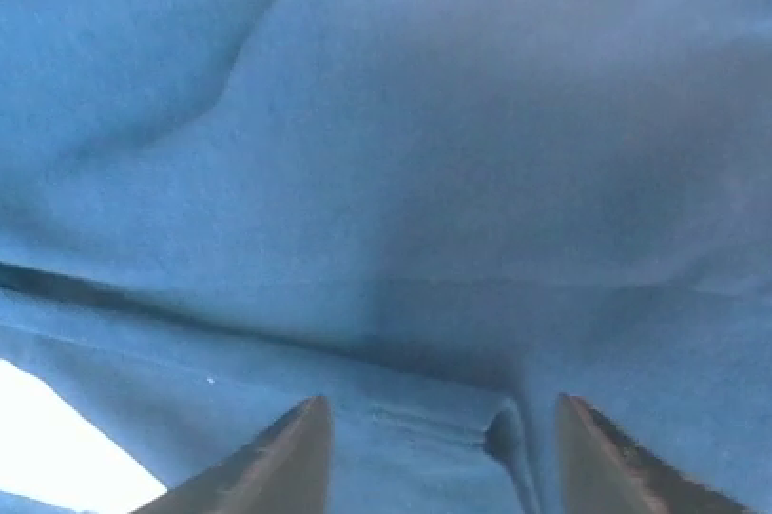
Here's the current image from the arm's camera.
Query: Looking at the gripper, is the cloth at pixel <219, 162> off to its left or its right?
Result: Left
Query: Would a 4 in advance of the TCP along its approach vector fall short of the cloth at pixel <219, 162>?
Result: No
